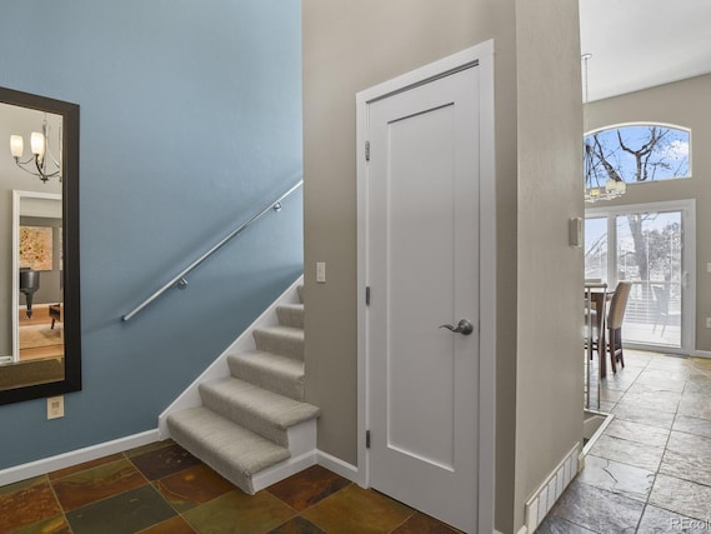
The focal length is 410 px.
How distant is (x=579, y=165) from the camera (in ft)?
8.00

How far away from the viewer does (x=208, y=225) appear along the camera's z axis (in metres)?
3.13

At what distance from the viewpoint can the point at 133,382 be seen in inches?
107

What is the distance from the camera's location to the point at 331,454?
2.40 metres

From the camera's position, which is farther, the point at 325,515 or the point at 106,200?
the point at 106,200

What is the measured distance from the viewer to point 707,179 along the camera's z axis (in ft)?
17.6

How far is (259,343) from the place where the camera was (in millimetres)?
3333

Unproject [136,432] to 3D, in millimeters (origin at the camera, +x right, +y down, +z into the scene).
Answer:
(-1454, 1097, 2722)

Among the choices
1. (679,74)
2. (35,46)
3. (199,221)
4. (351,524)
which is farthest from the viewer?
(679,74)

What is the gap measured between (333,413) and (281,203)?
6.48 ft

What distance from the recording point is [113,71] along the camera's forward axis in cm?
261

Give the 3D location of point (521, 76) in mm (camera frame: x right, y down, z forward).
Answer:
(684, -782, 1705)

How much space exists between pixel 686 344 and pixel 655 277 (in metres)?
0.96

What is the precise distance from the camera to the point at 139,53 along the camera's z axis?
107 inches

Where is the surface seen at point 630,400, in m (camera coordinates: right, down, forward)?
(2.41, 1.17, 3.65)

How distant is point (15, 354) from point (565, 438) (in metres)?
3.08

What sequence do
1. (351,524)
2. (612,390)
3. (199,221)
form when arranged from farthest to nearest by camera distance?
1. (612,390)
2. (199,221)
3. (351,524)

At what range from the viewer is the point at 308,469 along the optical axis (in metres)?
2.41

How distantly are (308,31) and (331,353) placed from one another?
78.0 inches

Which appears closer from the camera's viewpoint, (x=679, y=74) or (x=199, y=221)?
(x=199, y=221)

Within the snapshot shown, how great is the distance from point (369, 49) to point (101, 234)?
1958 millimetres

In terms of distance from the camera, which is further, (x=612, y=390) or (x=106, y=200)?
(x=612, y=390)

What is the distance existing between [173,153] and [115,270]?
0.91 metres
